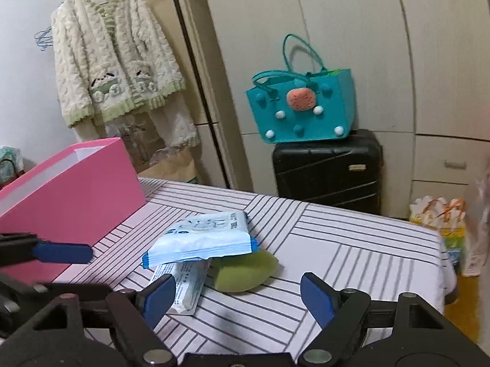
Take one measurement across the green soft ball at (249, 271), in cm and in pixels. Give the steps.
True span ≈ 5.6 cm
Edge pixels: (212, 279), (279, 265)
Span in pixels = √((279 - 212)² + (279 - 265)²) = 68 px
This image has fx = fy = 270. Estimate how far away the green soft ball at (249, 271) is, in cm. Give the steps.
Distance from the camera = focal length × true span / span in pixels = 270 × 5.6 / 68 = 22.2 cm
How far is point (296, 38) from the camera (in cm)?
77.8
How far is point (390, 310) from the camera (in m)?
0.079
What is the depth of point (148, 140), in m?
1.474
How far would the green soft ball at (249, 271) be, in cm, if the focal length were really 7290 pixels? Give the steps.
Distance from the camera = focal length × true span / span in pixels = 7290 × 5.6 / 68 = 600.4 cm
